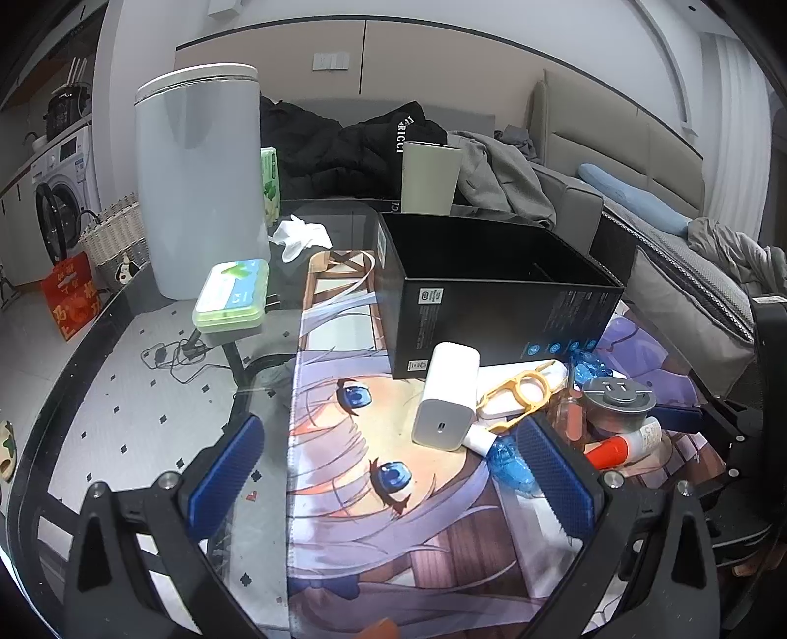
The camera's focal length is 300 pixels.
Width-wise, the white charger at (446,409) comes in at 1.0 inches.
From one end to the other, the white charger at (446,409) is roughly 2.3 inches.
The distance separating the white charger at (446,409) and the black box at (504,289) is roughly 3.0 inches.
